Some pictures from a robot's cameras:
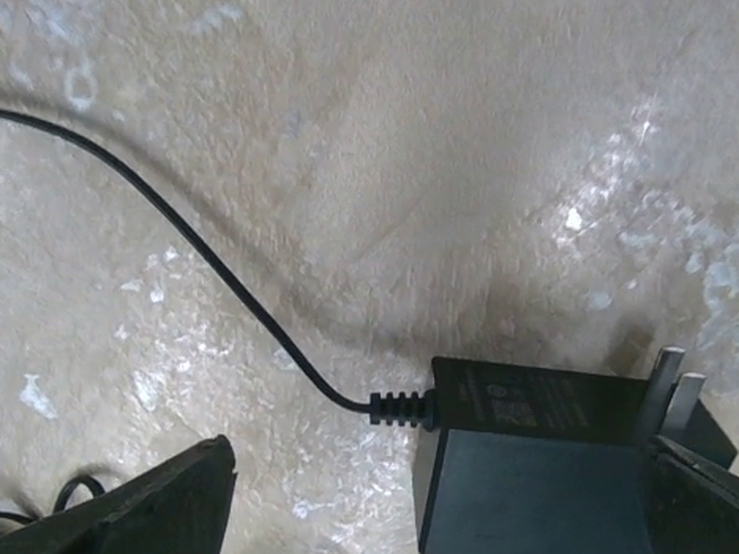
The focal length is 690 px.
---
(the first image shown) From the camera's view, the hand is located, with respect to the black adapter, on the left.
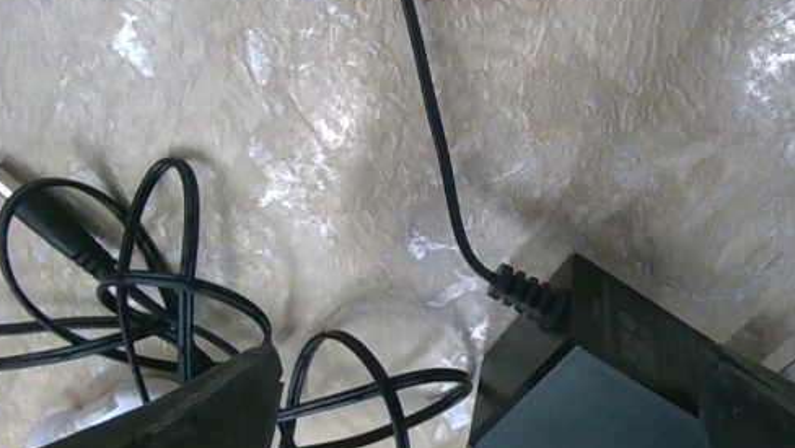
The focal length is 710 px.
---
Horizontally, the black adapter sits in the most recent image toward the right.
